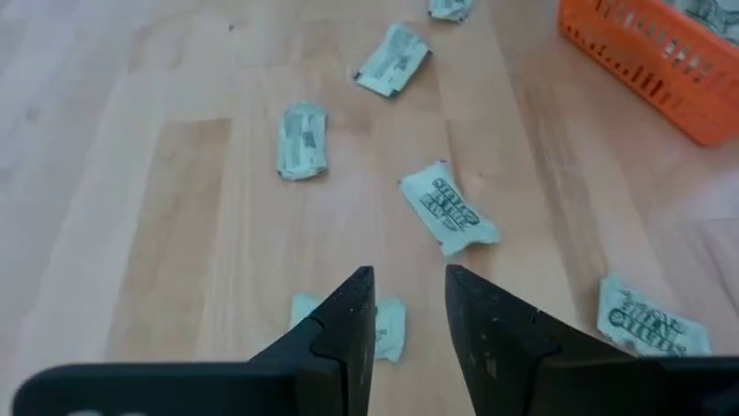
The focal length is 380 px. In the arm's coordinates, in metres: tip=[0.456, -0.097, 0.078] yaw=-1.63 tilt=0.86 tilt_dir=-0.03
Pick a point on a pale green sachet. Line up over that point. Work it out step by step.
Pale green sachet: pixel (457, 225)
Going straight down, the gripper lands at: (400, 332)
Gap right in the image ≈ 0.032 m
Gap up in the image ≈ 0.053 m
Image right, in the arm's axes = (cos(yaw), sin(yaw)) = (cos(-1.63), sin(-1.63)) = (-0.059, -0.998)
Image up, in the arm's axes = (-sin(yaw), cos(yaw)) = (0.998, -0.059)
Move = gap right × image right + gap up × image up = 0.032 × (-0.059, -0.998) + 0.053 × (0.998, -0.059) = (0.051, -0.035) m
New position = tip + move = (0.456, -0.097) + (0.051, -0.035) = (0.507, -0.132) m
Distance to move = √(0.051² + (-0.035)²) = 0.062 m
Lined up before the move (within 0.02 m)? 0.062 ≥ 0.02, so no
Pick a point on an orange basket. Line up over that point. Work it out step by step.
Orange basket: pixel (671, 59)
Going straight down, the gripper lands at: (400, 332)
Gap right in the image ≈ 0.147 m
Gap up in the image ≈ 0.129 m
Image right, in the arm's axes = (cos(yaw), sin(yaw)) = (cos(-1.63), sin(-1.63)) = (-0.059, -0.998)
Image up, in the arm's axes = (-sin(yaw), cos(yaw)) = (0.998, -0.059)
Move = gap right × image right + gap up × image up = 0.147 × (-0.059, -0.998) + 0.129 × (0.998, -0.059) = (0.120, -0.154) m
New position = tip + move = (0.456, -0.097) + (0.120, -0.154) = (0.576, -0.251) m
Distance to move = √(0.120² + (-0.154)²) = 0.195 m
Lined up before the move (within 0.02 m)? 0.195 ≥ 0.02, so no
